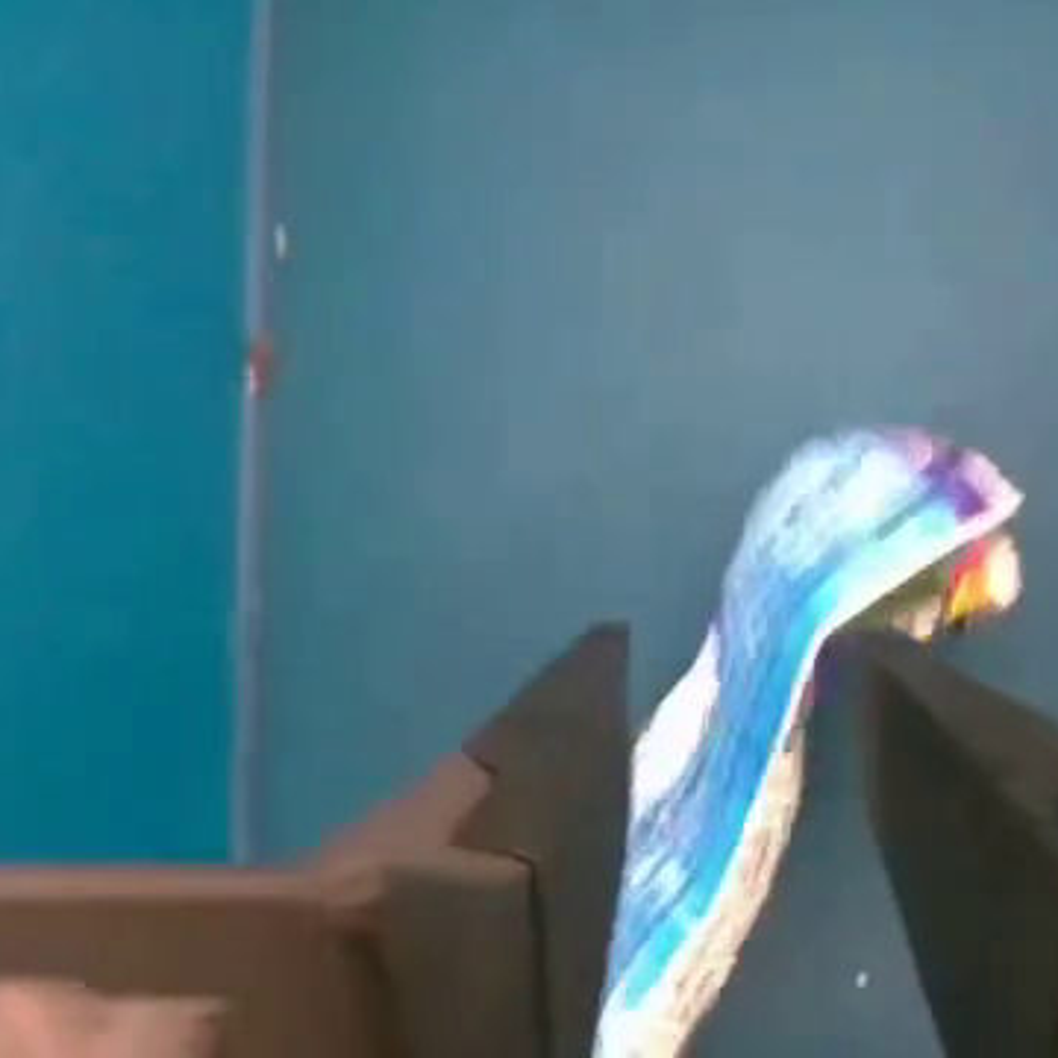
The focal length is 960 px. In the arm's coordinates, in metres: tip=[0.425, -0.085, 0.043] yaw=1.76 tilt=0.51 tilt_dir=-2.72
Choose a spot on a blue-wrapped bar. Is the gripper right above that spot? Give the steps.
Blue-wrapped bar: pixel (803, 633)
Where the gripper would land: (742, 681)
Gap right in the picture ≈ 0.007 m
Gap up in the picture ≈ 0.006 m
Picture right, in the arm's axes = (cos(yaw), sin(yaw)) = (cos(1.76), sin(1.76)) = (-0.188, 0.982)
Picture up, in the arm's axes = (-sin(yaw), cos(yaw)) = (-0.982, -0.188)
Move = gap right × picture right + gap up × picture up = 0.007 × (-0.188, 0.982) + 0.006 × (-0.982, -0.188) = (-0.007, 0.006) m
Goal = tip + move = (0.425, -0.085) + (-0.007, 0.006) = (0.418, -0.079) m
Distance to move = √((-0.007)² + 0.006²) = 0.009 m
Lined up (within 0.02 m)? 0.009 < 0.02, so yes
